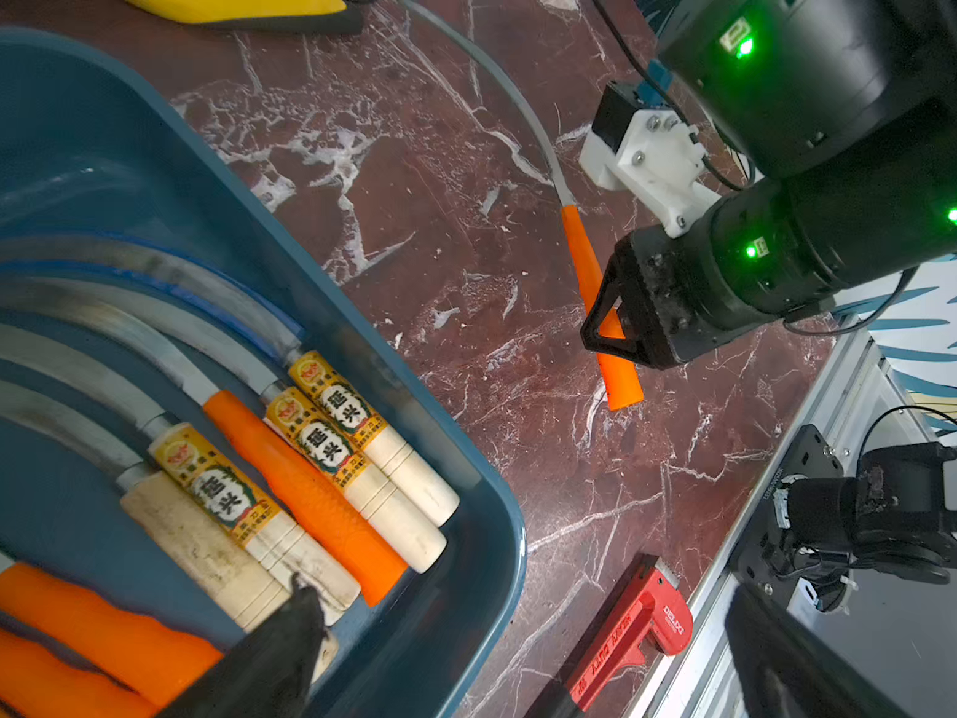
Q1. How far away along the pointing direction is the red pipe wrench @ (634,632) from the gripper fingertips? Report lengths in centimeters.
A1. Roughly 12.8cm

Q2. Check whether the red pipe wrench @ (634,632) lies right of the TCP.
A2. Yep

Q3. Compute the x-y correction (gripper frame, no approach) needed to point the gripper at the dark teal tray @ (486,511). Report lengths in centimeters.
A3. Left by 2.3cm, then down by 9.6cm

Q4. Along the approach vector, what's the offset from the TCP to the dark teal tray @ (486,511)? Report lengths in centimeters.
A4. Roughly 12.3cm

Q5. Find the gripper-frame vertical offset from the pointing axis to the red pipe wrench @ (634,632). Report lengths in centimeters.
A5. Down by 21.5cm

